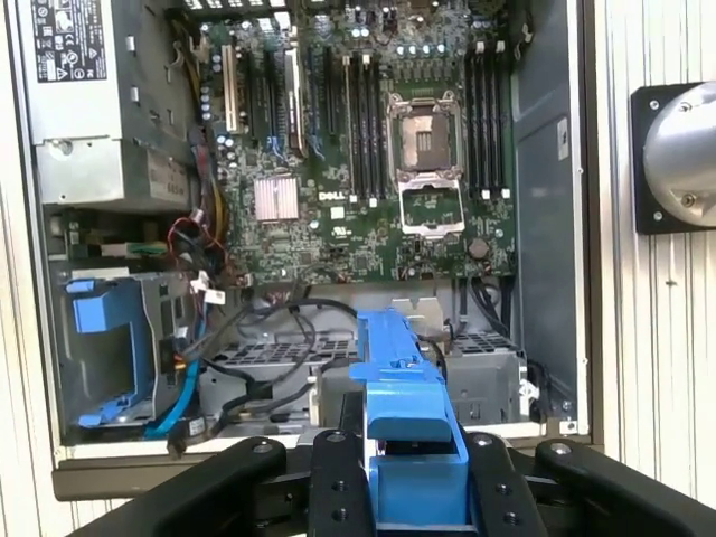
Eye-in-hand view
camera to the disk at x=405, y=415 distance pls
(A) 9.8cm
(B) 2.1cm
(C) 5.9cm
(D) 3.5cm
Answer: A
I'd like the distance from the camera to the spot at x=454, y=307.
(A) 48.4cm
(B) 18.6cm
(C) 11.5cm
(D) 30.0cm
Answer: A
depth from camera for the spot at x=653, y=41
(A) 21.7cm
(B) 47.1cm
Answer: B
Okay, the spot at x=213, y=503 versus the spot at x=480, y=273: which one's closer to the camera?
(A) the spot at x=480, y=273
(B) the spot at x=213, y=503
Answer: B
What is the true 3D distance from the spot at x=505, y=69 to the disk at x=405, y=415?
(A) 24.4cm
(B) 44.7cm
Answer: B
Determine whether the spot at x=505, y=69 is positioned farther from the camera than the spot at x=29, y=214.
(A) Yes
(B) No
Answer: A
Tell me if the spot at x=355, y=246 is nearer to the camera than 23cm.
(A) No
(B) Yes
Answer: A
